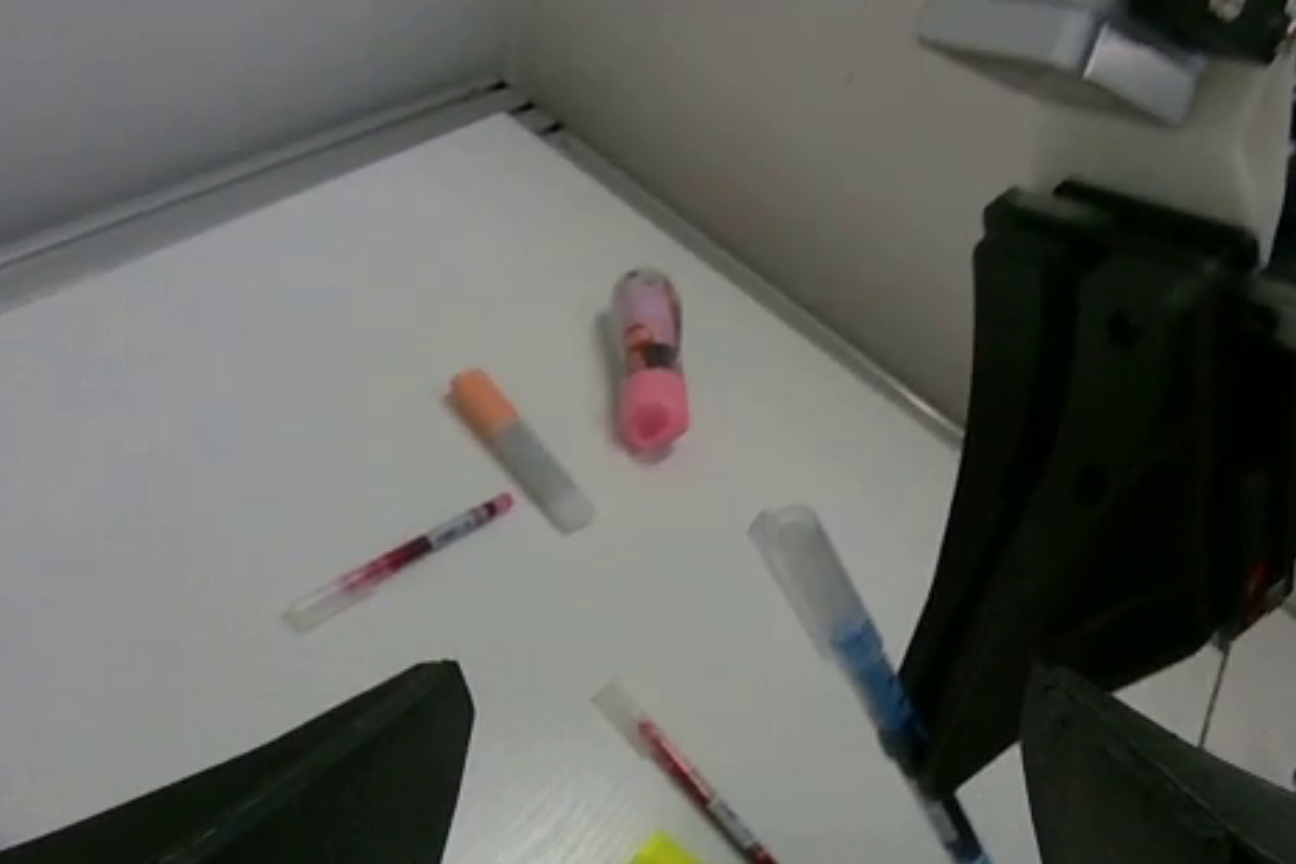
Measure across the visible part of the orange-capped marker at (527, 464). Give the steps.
Physical size ≈ 12.0 cm
Edge pixels: (457, 374), (579, 530)
Size in pixels = √((579 - 457)² + (530 - 374)²) = 198 px
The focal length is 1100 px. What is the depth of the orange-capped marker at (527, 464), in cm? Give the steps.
Distance from the camera = focal length × physical size / size in pixels = 1100 × 12.0 / 198 = 66.7 cm
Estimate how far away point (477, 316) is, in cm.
70.8
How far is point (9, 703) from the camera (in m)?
0.45
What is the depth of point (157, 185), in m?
0.68
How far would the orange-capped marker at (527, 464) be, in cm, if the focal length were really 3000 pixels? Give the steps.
Distance from the camera = focal length × physical size / size in pixels = 3000 × 12.0 / 198 = 181.8 cm
